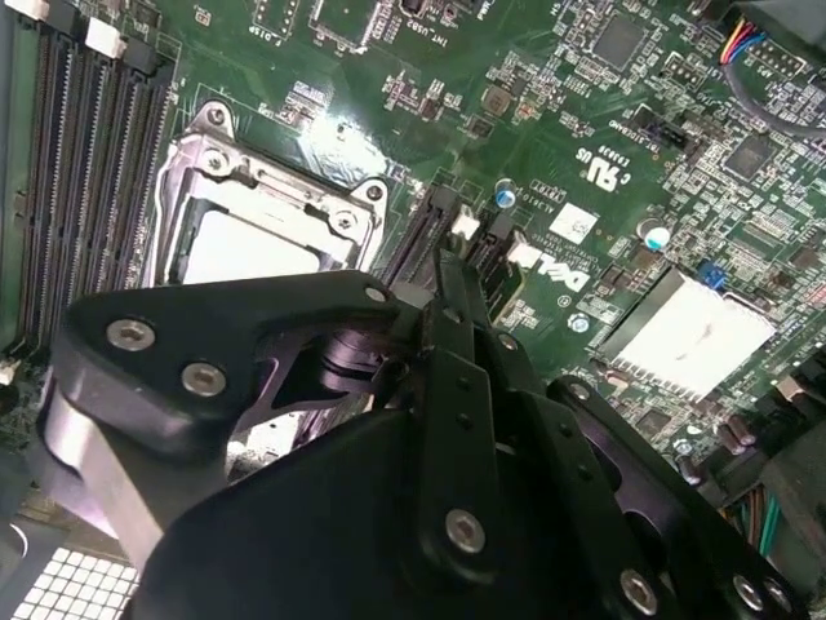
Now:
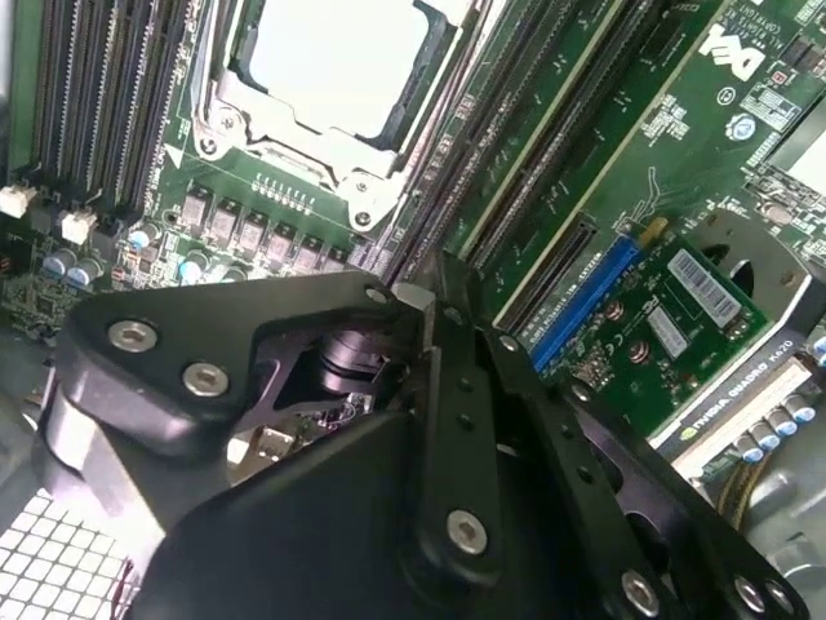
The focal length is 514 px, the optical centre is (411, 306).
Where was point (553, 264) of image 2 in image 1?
hidden
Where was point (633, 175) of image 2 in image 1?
hidden
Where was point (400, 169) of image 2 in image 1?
hidden
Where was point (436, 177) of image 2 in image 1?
hidden
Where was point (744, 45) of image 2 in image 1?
[572, 269]
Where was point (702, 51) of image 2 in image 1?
[540, 272]
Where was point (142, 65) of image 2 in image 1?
[102, 275]
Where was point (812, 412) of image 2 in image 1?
hidden
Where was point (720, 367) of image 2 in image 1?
hidden
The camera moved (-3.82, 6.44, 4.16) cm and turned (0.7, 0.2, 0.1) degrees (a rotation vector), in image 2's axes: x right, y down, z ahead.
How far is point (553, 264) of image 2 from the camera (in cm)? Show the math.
Same point in image 1: hidden, so can't triangulate
Depth by eye ≈ 18.3 cm
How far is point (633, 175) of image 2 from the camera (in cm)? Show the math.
Same point in image 1: hidden, so can't triangulate
Depth by eye ≈ 16.9 cm
